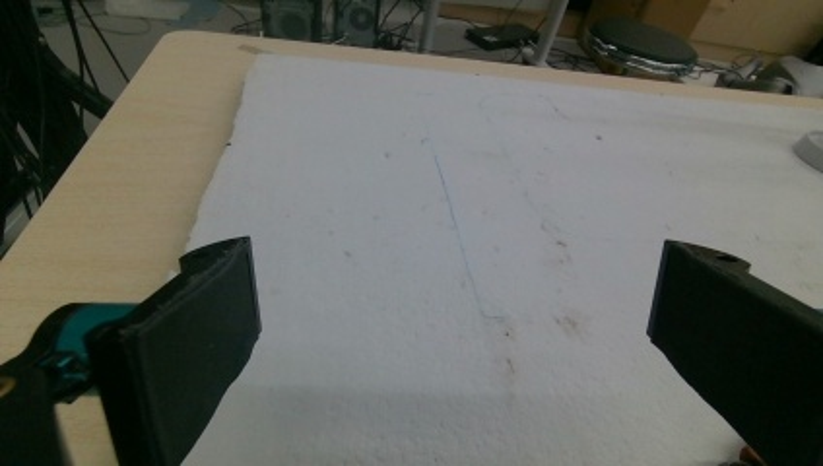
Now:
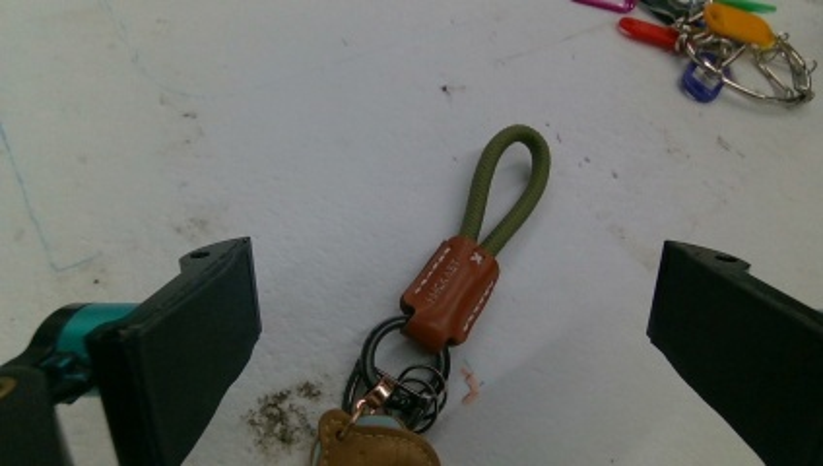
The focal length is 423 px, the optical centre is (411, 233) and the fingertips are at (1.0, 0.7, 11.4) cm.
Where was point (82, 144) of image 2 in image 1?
[495, 239]
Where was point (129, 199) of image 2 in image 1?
[525, 286]
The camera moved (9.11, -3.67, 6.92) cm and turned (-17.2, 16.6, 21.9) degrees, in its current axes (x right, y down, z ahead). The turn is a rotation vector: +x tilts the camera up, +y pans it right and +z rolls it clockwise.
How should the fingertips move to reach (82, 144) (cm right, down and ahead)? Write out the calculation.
Same point in image 1: (495, 239)
Lens distortion: small
Without the rotation = (495, 239) rotated by (17.2, -16.6, -21.9) degrees = (345, 102)
Disparity in x = 345 - 82 = 263 px
Pixels from centre = 345 - 411 = -66 px
Depth = (focal length × move right - pixels from centre × move ahead) / disparity = (423 × 9.11 - (-66) × 6.92) / 263 = (3853.53 - (-456.72)) / 263 = 4310.25 / 263 = 16.4 cm
Right of the camera ≈ -12.9 cm
Down from the camera ≈ -3.5 cm
From the fingertips = (right, down, depth) - fingertips = (-12.9, -3.5, 16.4) - (1.0, 0.7, 11.4) = (-13.9, -4.2, 5.0) cm
Between the fingers? no
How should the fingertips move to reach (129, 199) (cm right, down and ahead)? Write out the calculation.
Same point in image 1: (525, 286)
Lens distortion: small
Without the rotation = (525, 286) rotated by (17.2, -16.6, -21.9) degrees = (390, 138)
Disparity in x = 390 - 129 = 261 px
Pixels from centre = 390 - 411 = -21 px
Depth = (focal length × move right - pixels from centre × move ahead) / disparity = (423 × 9.11 - (-21) × 6.92) / 261 = (3853.53 - (-145.32)) / 261 = 3998.85 / 261 = 15.3 cm
Right of the camera = (x - centre x) × depth / focal length = (129 - 411) × 15.3 / 423 = -10.2 cm
Down from the camera = (y - centre y) × depth / focal length = (199 - 233) × 15.3 / 423 = -1.2 cm
From the fingertips = (right, down, depth) - fingertips = (-10.2, -1.2, 15.3) - (1.0, 0.7, 11.4) = (-11.2, -1.9, 3.9) cm
Between the fingers? no
